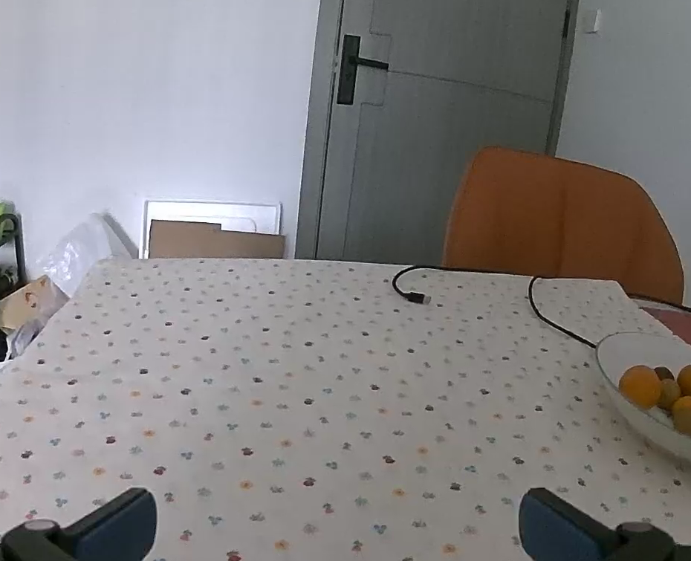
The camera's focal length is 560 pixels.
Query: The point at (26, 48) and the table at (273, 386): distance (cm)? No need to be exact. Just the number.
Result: 176
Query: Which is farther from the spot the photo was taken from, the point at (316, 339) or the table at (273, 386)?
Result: point at (316, 339)
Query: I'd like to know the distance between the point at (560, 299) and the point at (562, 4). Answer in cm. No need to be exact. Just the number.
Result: 157
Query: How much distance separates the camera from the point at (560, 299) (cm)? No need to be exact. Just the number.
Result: 66
